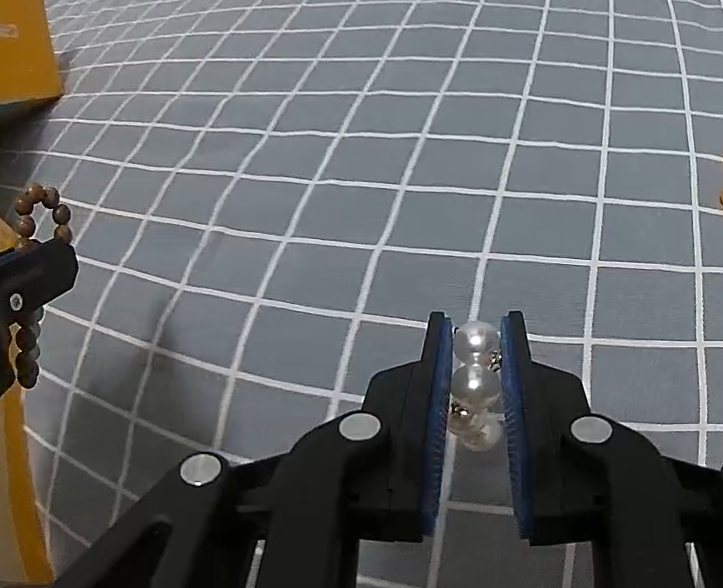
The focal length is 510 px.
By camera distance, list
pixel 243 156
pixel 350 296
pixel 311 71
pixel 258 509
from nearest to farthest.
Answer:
pixel 258 509 < pixel 350 296 < pixel 243 156 < pixel 311 71

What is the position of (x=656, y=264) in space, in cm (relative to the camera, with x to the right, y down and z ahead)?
(13.0, -1.0, 20.1)

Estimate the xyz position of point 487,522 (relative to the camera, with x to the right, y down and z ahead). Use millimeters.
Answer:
(42, 87, 175)

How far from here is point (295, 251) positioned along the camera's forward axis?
251mm

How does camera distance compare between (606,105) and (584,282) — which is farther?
(606,105)

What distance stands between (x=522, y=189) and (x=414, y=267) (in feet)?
0.220

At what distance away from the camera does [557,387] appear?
8.6 centimetres

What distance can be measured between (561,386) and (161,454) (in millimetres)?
194

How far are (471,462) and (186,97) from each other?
30.7cm

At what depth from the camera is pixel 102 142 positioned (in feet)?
1.106

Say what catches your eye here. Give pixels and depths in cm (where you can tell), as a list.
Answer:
- pearl bracelet (474,386)
- bed (510,12): 31.5 cm

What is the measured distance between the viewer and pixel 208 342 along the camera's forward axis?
0.238 m

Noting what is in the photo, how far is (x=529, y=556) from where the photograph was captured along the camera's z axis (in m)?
0.166

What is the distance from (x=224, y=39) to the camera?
0.371 metres

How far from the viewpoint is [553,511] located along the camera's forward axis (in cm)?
6.3

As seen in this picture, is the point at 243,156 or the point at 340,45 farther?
the point at 340,45

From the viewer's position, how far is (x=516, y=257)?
0.220 metres

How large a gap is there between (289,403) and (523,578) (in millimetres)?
116
